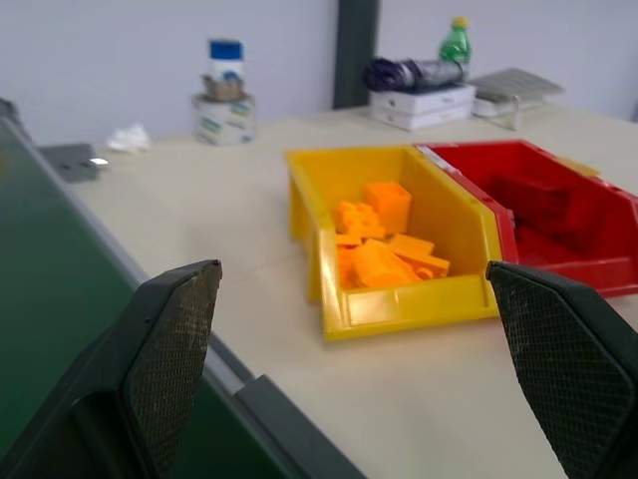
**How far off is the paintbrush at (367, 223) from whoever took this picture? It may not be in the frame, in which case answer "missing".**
missing

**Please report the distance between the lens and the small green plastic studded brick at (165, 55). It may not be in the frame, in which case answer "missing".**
missing

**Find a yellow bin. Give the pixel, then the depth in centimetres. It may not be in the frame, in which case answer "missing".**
(400, 303), 23.5cm

